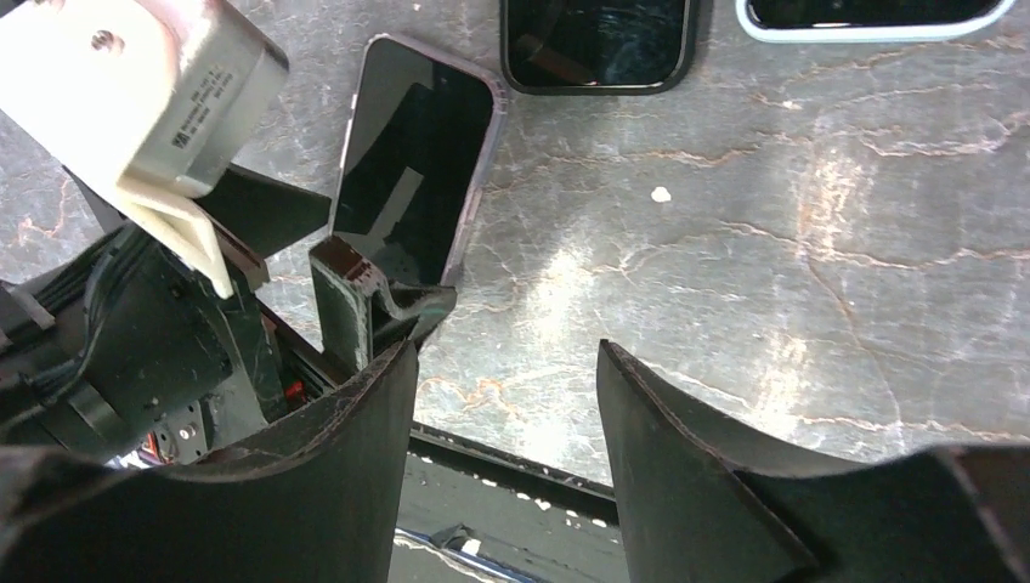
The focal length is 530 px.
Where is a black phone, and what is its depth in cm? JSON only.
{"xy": [584, 47], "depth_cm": 19.8}
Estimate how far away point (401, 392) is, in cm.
12.7
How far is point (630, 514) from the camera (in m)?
0.11
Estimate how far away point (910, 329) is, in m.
0.19
